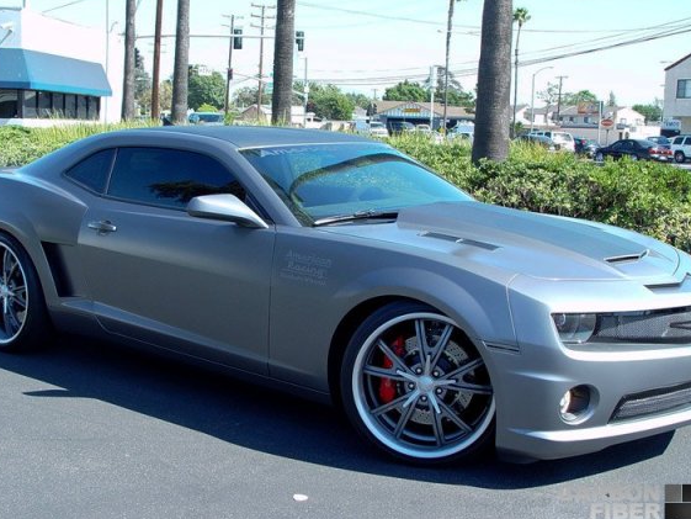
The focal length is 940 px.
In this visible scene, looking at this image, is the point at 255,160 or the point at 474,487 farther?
the point at 255,160

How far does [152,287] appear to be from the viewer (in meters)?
5.20

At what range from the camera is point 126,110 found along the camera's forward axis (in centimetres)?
3591

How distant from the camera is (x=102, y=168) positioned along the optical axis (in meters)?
5.74

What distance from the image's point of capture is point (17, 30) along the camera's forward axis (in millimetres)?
34679

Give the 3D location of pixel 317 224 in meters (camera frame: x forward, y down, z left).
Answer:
(4.70, -0.17, 0.14)

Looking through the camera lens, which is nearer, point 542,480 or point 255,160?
point 542,480

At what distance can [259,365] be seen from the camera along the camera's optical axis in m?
4.75

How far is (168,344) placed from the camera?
17.0 feet

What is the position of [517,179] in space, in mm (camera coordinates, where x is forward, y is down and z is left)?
(9427, -799, -1720)

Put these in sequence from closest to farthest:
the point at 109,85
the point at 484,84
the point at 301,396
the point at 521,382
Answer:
1. the point at 521,382
2. the point at 301,396
3. the point at 484,84
4. the point at 109,85

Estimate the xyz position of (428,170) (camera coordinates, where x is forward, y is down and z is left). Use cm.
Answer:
(593, -56, -52)

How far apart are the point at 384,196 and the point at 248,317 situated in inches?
41.1

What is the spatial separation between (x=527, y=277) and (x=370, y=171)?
1647 mm

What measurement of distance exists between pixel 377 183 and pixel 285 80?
37.0 ft

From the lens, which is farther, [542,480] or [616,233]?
[616,233]

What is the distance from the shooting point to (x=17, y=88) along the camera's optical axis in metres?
34.2

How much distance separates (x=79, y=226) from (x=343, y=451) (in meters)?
2.21

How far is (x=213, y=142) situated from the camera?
525 cm

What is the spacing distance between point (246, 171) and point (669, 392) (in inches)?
92.4

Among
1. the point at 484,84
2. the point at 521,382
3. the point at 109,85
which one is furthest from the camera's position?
the point at 109,85

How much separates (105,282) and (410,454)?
2.21m

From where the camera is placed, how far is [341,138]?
581 centimetres
